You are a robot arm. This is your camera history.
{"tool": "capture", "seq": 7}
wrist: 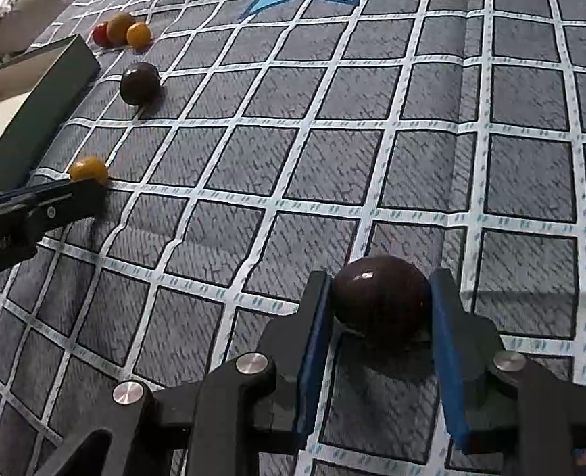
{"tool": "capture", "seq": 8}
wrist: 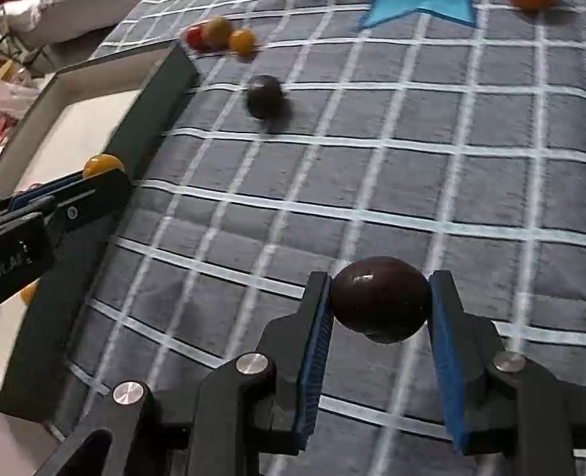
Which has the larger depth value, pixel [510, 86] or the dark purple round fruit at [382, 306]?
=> Measured from the camera, the farther of pixel [510, 86] and the dark purple round fruit at [382, 306] is pixel [510, 86].
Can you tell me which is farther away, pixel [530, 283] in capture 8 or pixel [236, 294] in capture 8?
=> Checking pixel [530, 283] in capture 8 against pixel [236, 294] in capture 8, the farther from the camera turns out to be pixel [236, 294] in capture 8.
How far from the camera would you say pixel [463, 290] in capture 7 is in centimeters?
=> The distance between the lens and pixel [463, 290] in capture 7 is 12.3 centimeters.
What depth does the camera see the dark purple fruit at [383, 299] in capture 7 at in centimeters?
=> Measured from the camera, the dark purple fruit at [383, 299] in capture 7 is 10.7 centimeters away.
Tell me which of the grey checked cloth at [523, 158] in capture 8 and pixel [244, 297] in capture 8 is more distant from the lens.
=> Between pixel [244, 297] in capture 8 and the grey checked cloth at [523, 158] in capture 8, the one that lies farther from the camera is pixel [244, 297] in capture 8.
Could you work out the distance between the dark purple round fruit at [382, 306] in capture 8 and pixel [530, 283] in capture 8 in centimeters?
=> Going straight from the dark purple round fruit at [382, 306] in capture 8 to pixel [530, 283] in capture 8 covers 7.9 centimeters.
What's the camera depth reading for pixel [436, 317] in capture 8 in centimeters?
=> The distance from the camera to pixel [436, 317] in capture 8 is 9.8 centimeters.
